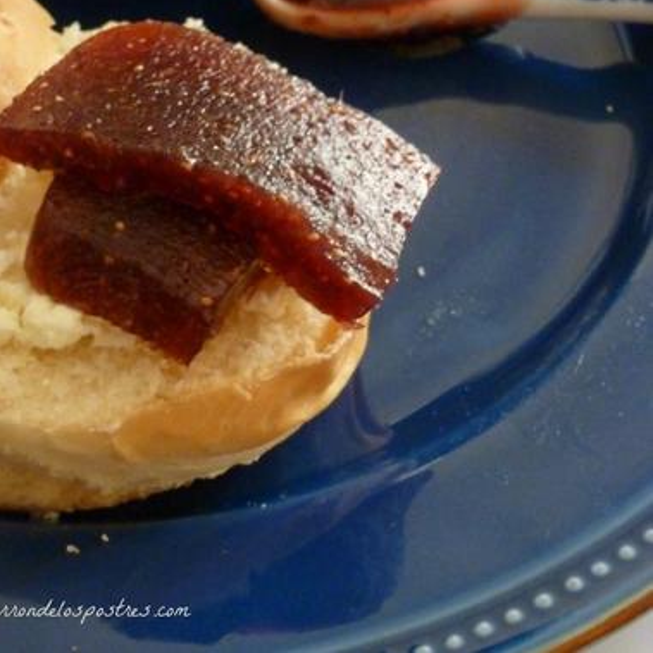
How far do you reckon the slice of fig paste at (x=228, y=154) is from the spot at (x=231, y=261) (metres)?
0.015 metres
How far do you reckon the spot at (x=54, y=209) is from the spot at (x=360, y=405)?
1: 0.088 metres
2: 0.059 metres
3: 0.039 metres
2
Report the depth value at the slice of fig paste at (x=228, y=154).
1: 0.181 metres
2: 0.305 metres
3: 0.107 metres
2
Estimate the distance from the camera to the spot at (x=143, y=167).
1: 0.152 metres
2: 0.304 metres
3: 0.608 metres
2
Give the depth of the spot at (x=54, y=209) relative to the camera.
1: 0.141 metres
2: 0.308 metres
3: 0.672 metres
2
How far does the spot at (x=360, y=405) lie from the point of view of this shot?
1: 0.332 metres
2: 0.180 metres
1
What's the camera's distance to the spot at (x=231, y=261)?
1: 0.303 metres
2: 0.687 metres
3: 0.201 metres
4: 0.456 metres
1
